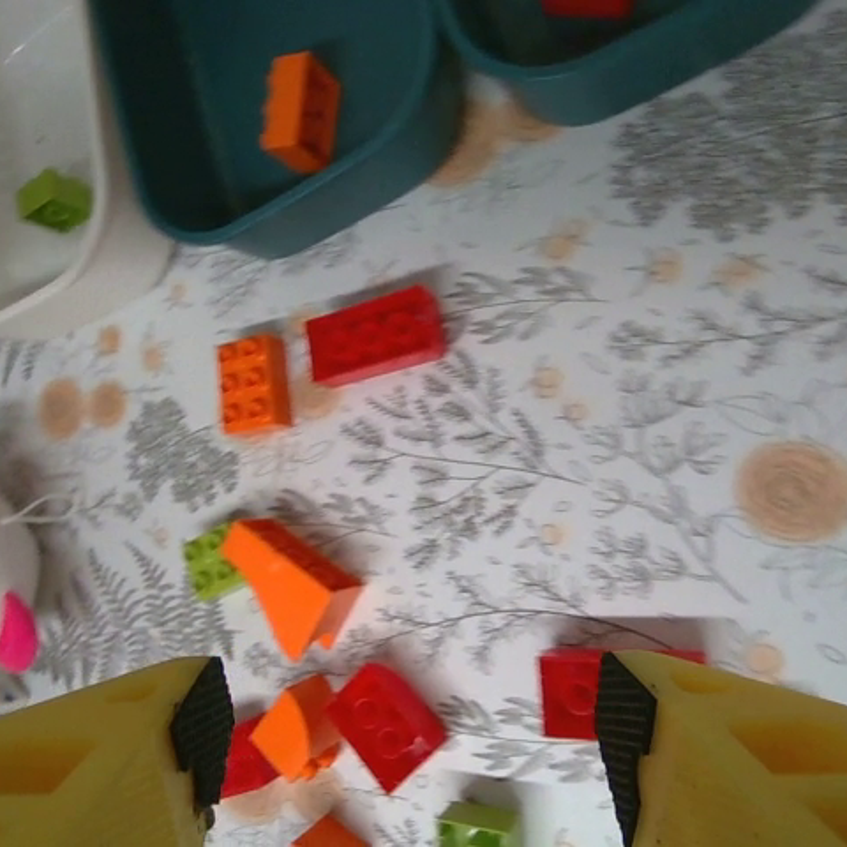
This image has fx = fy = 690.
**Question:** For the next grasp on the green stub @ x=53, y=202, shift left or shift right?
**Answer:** It's left for the green stub @ x=53, y=202.

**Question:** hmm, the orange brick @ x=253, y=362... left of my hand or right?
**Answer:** That's left.

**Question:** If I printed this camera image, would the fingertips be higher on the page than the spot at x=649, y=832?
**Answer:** Yes.

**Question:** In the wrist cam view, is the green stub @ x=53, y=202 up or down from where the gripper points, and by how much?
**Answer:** Jog 1.8 cm up.

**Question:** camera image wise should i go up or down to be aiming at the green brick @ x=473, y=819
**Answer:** Direction: down.

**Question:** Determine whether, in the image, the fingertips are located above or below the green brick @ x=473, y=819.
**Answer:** In the image, the fingertips are above the green brick @ x=473, y=819.

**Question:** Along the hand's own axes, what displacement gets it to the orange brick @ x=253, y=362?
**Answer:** Move the gripper 7.7 cm left, 4.9 cm down and 26.3 cm forward.

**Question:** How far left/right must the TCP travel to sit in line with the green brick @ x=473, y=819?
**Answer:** 2.8 cm right or so.

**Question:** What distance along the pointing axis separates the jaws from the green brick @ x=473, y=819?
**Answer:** Roughly 11.9 cm ahead of the tips.

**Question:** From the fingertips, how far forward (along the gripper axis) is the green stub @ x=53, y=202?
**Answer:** That'd be 36.1 cm.

